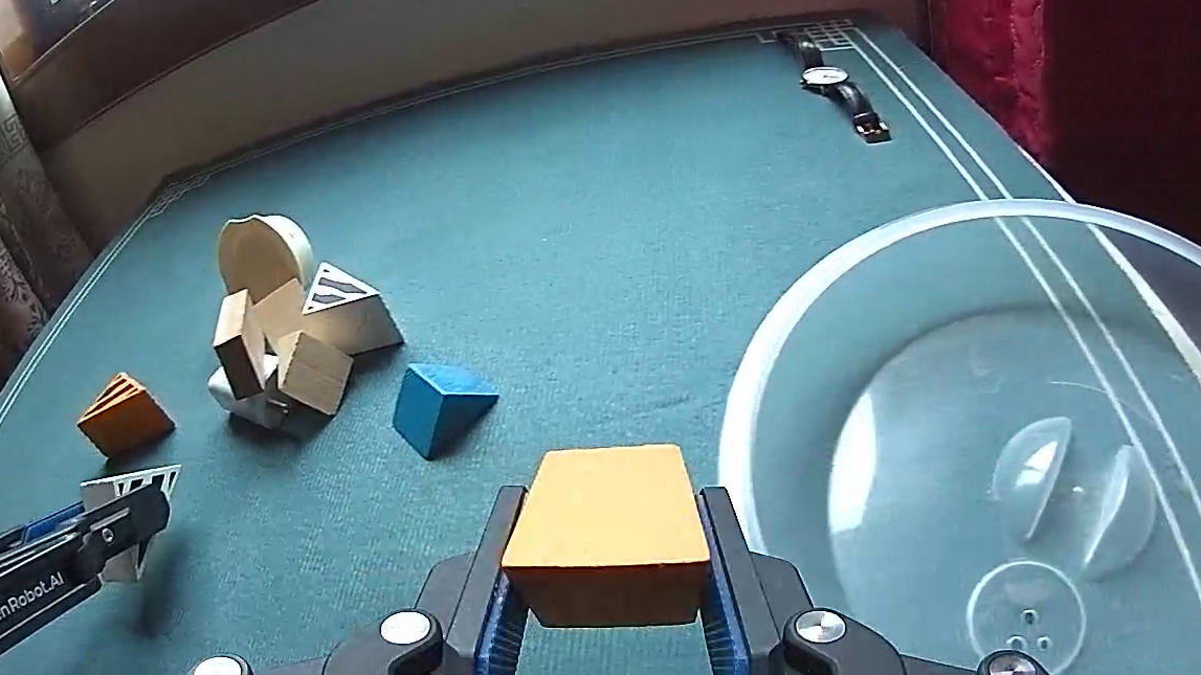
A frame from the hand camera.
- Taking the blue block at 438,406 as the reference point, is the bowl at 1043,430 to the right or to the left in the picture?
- Right.
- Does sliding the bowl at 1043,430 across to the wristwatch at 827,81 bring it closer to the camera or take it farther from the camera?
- Farther.
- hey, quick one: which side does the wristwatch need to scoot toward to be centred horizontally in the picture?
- Left.
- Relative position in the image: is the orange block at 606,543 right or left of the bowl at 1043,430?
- Left.
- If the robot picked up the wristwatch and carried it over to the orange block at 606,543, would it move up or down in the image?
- Down.
